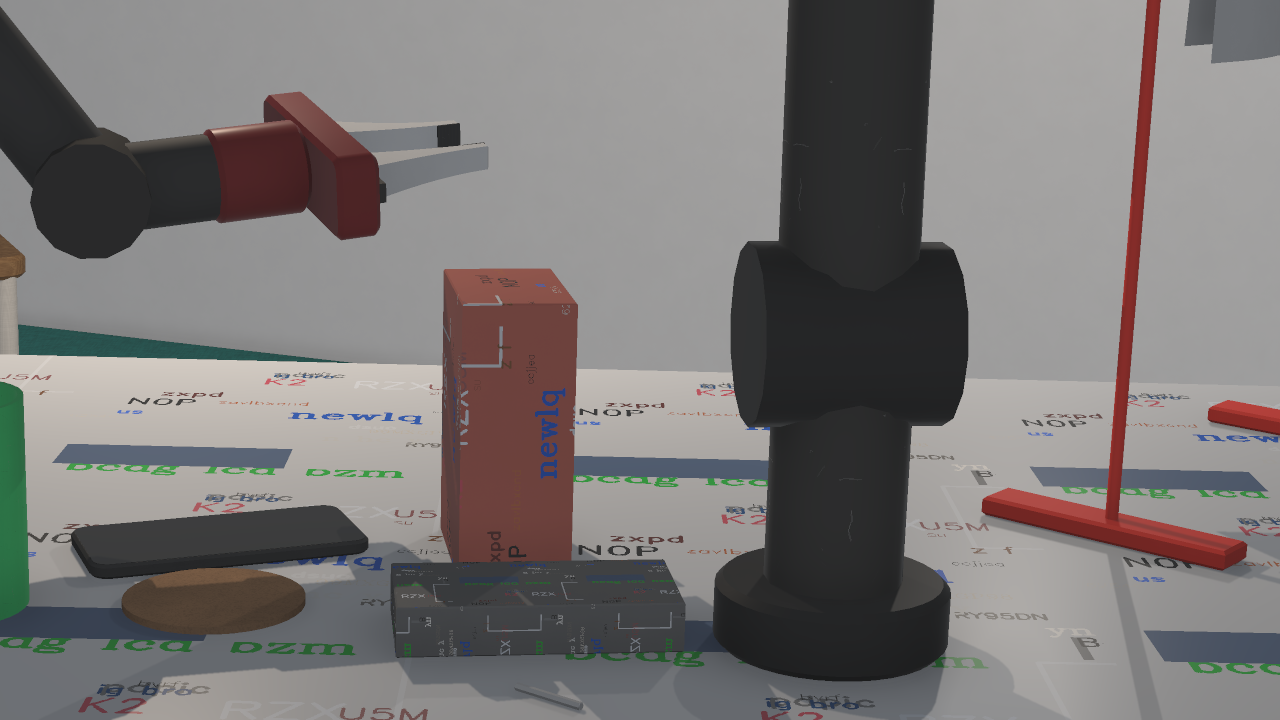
Query: Estimate the camera's range to the spot at pixel x=22, y=353.
Result: 442.4 centimetres
Query: From the camera's viewpoint, is the spot at pixel x=744, y=641 closer in than the spot at pixel x=442, y=500?
Result: Yes
Query: Which of the two, the box at pixel x=535, y=608 or the spot at pixel x=353, y=313, is further from the camera?
Result: The spot at pixel x=353, y=313
Query: What's the spatial distance between the phone at pixel x=217, y=541 and the box at pixel x=535, y=608?
Result: 23.5 centimetres
Query: What's the camera's distance to the phone at pixel x=217, y=541?
Result: 128.5 centimetres
Query: Check whether the distance from the camera to the spot at pixel x=875, y=628 is below 200 centimetres.
Result: Yes
Query: If I drew a straight line from the spot at pixel x=744, y=641 to the spot at pixel x=875, y=628, how long would it be?
Result: 6.7 centimetres
